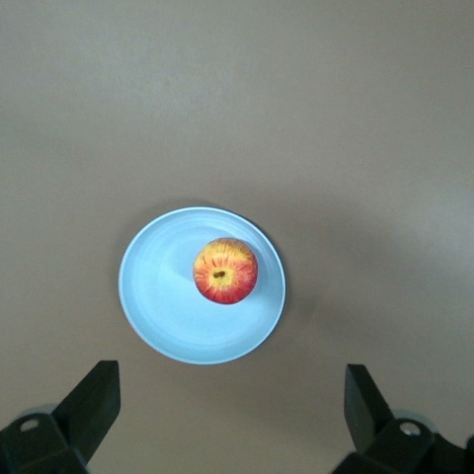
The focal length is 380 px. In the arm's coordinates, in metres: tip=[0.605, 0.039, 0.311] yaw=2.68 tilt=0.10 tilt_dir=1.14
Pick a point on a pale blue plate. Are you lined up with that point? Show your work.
Pale blue plate: at (193, 330)
Going straight down, the gripper lands at: (246, 252)
Gap right in the picture ≈ -0.071 m
Gap up in the picture ≈ -0.110 m
Picture right, in the arm's axes = (cos(yaw), sin(yaw)) = (cos(2.68), sin(2.68)) = (-0.895, 0.445)
Picture up, in the arm's axes = (-sin(yaw), cos(yaw)) = (-0.445, -0.895)
Move = gap right · picture right + gap up · picture up = -0.071 · (-0.895, 0.445) + (-0.110) · (-0.445, -0.895) = (0.112, 0.067) m
Target = tip + move = (0.605, 0.039) + (0.112, 0.067) = (0.717, 0.106) m
Distance to move = √(0.112² + 0.067²) = 0.131 m
Lined up (within 0.02 m)? 0.131 ≥ 0.02, so no
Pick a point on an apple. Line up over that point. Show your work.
Apple: at (226, 266)
Going straight down, the gripper lands at: (246, 252)
Gap right in the picture ≈ -0.021 m
Gap up in the picture ≈ -0.012 m
Picture right, in the arm's axes = (cos(yaw), sin(yaw)) = (cos(2.68), sin(2.68)) = (-0.895, 0.445)
Picture up, in the arm's axes = (-sin(yaw), cos(yaw)) = (-0.445, -0.895)
Move = gap right · picture right + gap up · picture up = -0.021 · (-0.895, 0.445) + (-0.012) · (-0.445, -0.895) = (0.024, 0.001) m
Target = tip + move = (0.605, 0.039) + (0.024, 0.001) = (0.629, 0.040) m
Distance to move = √(0.024² + 0.001²) = 0.024 m
Lined up to begin with (within 0.02 m)? 0.024 ≥ 0.02, so no
